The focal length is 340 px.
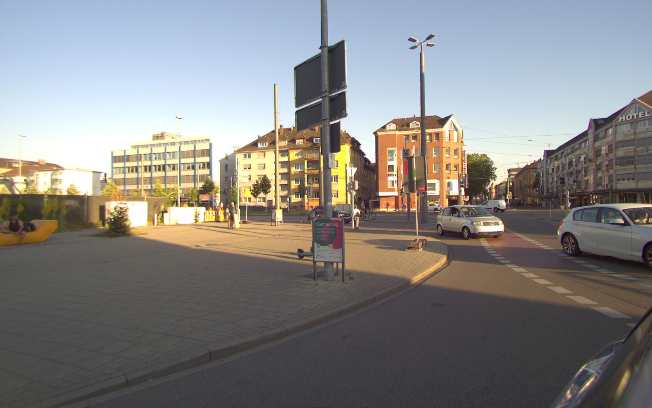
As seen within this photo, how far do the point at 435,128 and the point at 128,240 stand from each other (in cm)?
6682

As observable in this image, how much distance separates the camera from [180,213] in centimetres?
2913

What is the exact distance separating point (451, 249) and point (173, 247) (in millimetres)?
10433

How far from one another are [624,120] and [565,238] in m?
73.5

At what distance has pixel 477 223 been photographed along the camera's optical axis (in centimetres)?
1473

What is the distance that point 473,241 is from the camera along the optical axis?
44.9ft

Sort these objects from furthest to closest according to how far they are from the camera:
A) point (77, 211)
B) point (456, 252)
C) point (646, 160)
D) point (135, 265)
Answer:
point (646, 160), point (77, 211), point (456, 252), point (135, 265)

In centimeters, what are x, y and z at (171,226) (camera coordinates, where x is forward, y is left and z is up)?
(2356, 1050, -176)

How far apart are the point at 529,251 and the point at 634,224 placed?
2.96m

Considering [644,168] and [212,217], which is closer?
[212,217]

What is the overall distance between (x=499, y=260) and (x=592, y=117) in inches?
3509

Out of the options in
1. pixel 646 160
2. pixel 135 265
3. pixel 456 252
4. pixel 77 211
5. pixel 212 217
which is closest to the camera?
pixel 135 265

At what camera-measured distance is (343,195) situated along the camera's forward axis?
75856 mm

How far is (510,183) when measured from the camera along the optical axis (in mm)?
72194

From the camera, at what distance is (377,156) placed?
75.0 meters

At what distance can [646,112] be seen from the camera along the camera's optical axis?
59.8 metres

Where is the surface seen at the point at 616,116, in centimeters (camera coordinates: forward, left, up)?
(6926, -6051, 1643)

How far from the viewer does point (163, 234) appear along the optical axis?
18.3 metres

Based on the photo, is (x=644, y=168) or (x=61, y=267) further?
(x=644, y=168)

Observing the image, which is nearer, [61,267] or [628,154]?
[61,267]

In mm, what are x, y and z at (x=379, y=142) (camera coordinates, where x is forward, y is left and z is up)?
(73809, -12704, 12140)

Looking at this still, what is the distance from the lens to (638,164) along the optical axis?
200 feet

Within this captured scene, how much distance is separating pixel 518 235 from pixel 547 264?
733cm
